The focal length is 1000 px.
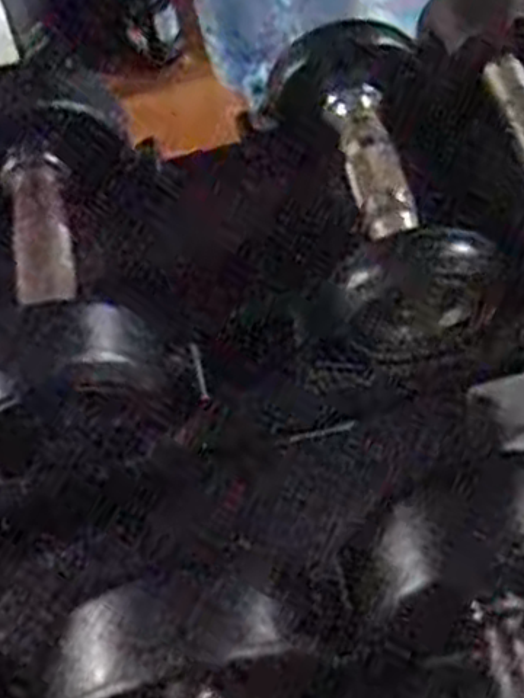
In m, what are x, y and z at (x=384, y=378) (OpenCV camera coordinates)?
(0.076, 0.018, 0.618)

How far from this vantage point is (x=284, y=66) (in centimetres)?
64.2

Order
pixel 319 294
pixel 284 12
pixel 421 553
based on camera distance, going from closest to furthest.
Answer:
pixel 319 294 → pixel 421 553 → pixel 284 12

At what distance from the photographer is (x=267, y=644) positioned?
2.206 ft

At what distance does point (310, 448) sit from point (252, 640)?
0.130 metres

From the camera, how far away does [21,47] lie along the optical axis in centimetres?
85.3

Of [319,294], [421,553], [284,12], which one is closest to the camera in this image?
[319,294]

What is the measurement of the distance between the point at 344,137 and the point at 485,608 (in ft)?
1.054

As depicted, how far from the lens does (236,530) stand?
0.666m

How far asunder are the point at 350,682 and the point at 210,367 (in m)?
0.225

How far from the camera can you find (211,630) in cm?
67.2

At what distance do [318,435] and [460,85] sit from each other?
24.6cm

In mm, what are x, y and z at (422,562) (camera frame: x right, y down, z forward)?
(105, 137, 662)

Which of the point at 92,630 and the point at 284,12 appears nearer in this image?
the point at 92,630

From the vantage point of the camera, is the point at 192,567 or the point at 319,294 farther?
the point at 192,567

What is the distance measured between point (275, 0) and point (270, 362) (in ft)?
1.139

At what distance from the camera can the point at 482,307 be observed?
567mm

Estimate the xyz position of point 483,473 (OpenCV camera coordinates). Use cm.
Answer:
(14.1, 7.9, 63.7)

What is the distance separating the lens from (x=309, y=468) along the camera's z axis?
653 millimetres

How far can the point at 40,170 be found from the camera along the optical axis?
637 mm

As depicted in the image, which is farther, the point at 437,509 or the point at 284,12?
the point at 284,12

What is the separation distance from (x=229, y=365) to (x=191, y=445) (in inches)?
2.36

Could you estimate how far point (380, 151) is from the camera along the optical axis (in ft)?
2.035
